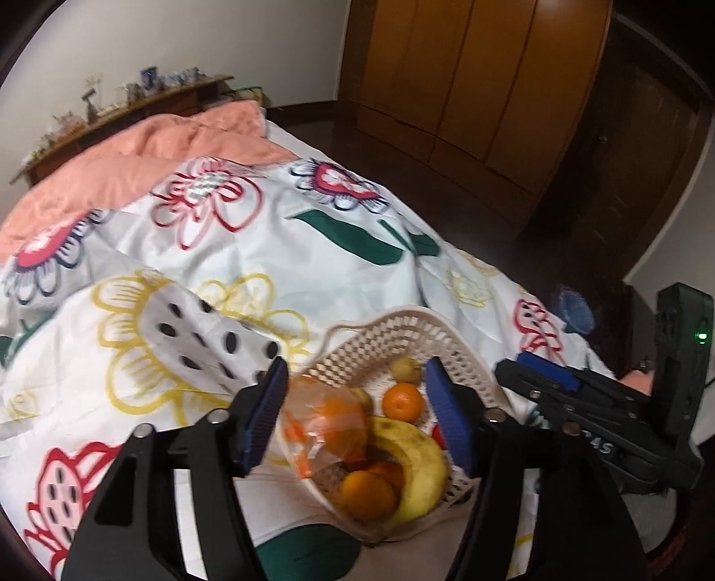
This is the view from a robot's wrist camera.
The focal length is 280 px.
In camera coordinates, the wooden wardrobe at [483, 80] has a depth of 42.4 inches.
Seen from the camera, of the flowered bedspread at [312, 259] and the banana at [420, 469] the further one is the flowered bedspread.
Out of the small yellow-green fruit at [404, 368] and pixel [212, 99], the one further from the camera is pixel [212, 99].
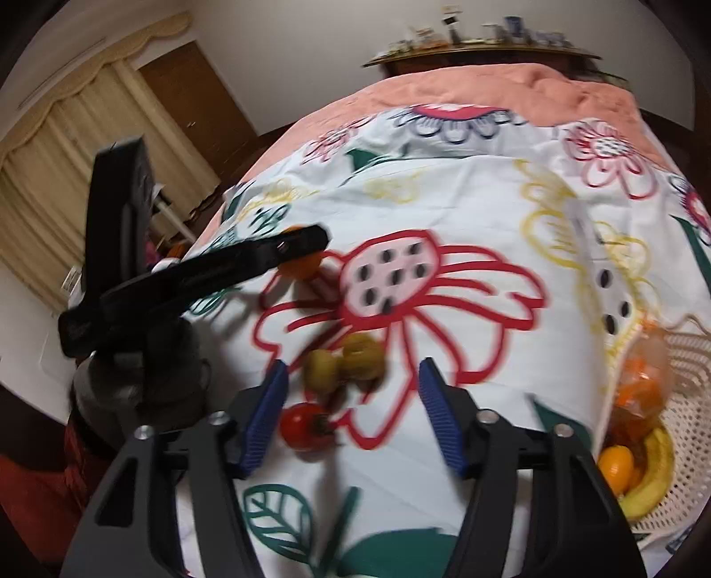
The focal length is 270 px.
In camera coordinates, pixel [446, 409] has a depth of 3.3 inches.
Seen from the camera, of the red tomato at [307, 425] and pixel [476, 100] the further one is pixel [476, 100].
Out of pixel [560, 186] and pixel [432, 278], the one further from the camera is pixel [560, 186].
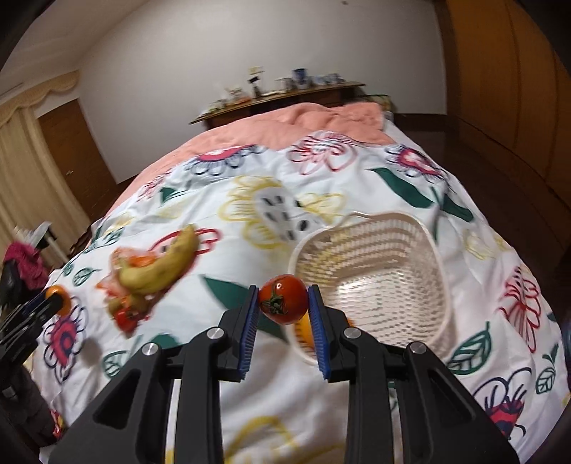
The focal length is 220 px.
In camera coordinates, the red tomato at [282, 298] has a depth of 4.3 inches.
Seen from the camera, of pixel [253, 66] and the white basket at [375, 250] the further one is pixel [253, 66].
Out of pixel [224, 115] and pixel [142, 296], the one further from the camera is pixel [224, 115].
